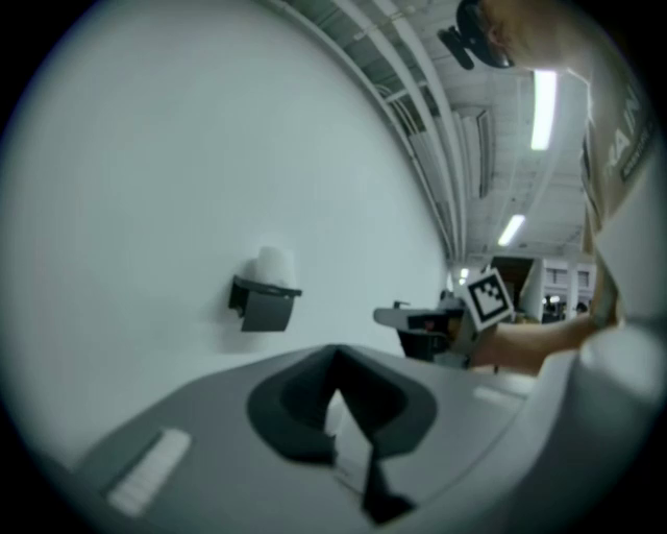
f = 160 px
From this photo, how wide is the roll @ (274, 265)? approx. 10.4 centimeters
what's the real distance the roll @ (274, 265) to the holder @ (263, 306) approx. 10.5 centimeters
Give the depth of the holder @ (263, 306) relative to the camera. approx. 36.0 centimeters
